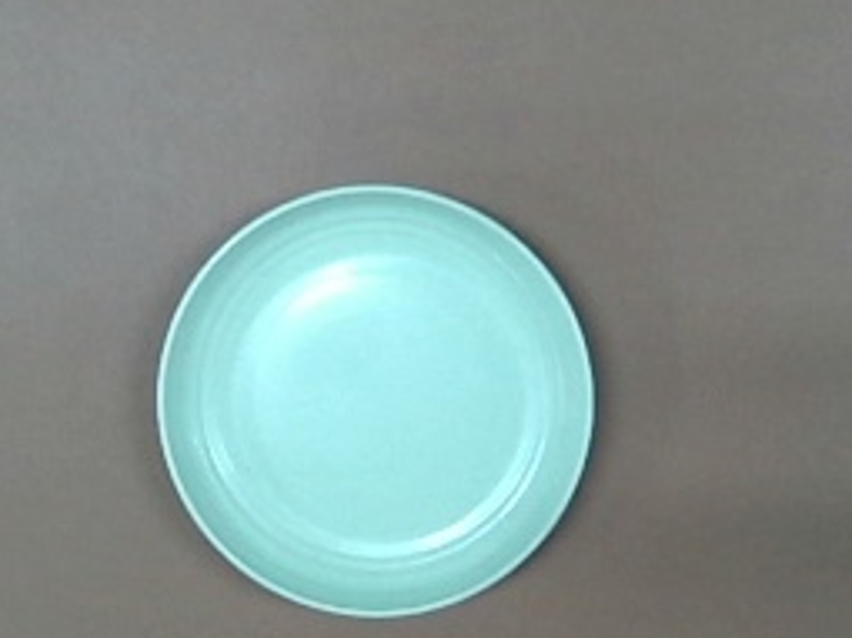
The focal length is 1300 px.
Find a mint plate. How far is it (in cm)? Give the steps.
Position in the image: (379, 402)
Opposite edges: (220, 247), (530, 556)
Size in the image = sqrt((530 - 220)**2 + (556 - 247)**2) = 438 px
Real size ~ 20.2 cm
Distance = focal length * real size / size in the image = 1300 * 20.2 / 438 = 60.0 cm
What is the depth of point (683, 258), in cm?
61.0
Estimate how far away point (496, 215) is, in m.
0.611
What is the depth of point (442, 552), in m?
0.615
